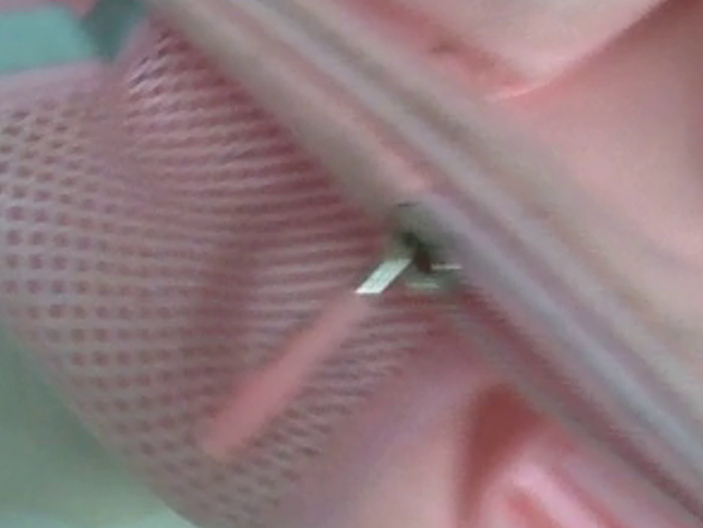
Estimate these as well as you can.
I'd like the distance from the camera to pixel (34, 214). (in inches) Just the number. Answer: 5
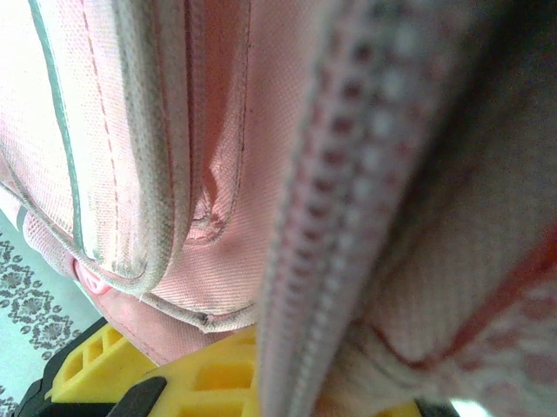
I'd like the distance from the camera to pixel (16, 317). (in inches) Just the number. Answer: 24
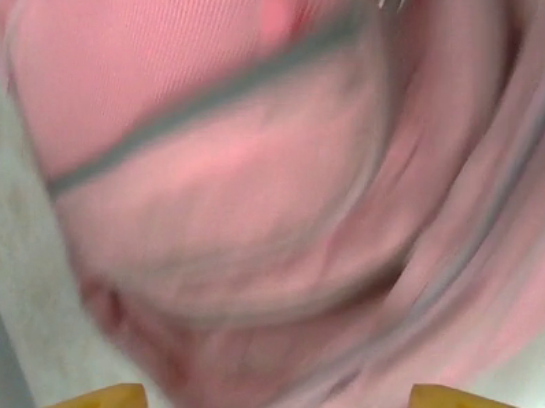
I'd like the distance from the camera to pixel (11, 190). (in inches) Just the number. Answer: 21
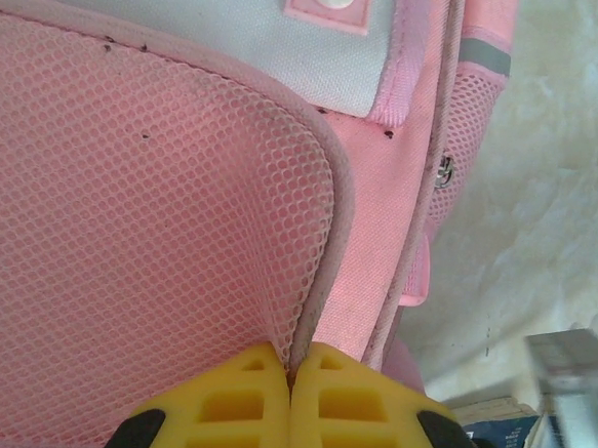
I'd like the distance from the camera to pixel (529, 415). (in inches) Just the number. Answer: 11
